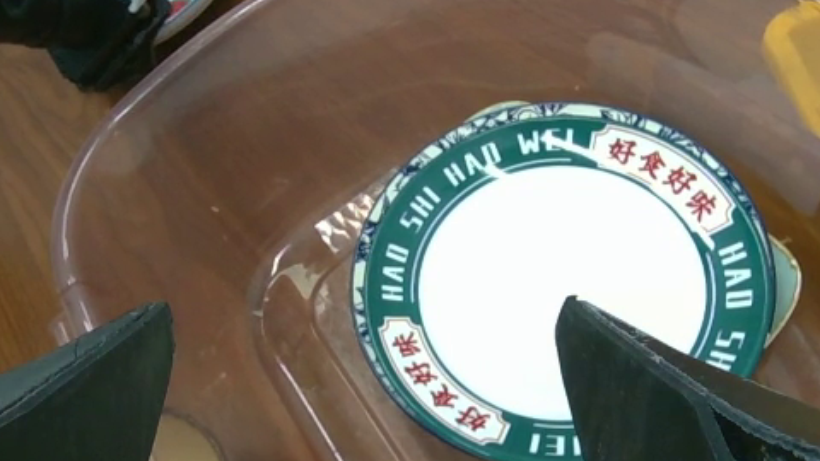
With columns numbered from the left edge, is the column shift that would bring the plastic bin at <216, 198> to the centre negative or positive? positive
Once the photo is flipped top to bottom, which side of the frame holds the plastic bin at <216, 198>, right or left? left
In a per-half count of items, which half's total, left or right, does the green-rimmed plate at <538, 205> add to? right
